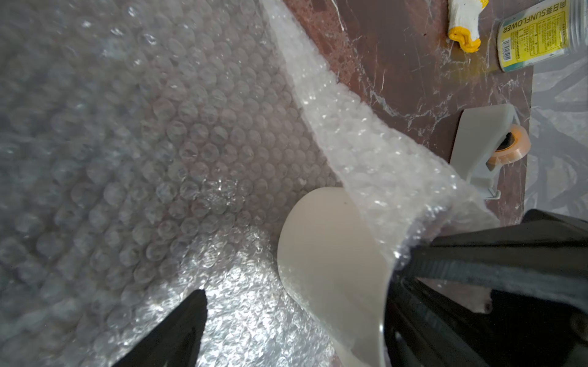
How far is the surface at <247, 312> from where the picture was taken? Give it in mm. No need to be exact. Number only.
135
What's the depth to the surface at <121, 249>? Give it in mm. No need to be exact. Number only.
101
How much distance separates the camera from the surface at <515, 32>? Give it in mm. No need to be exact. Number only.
329
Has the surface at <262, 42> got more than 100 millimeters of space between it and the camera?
yes
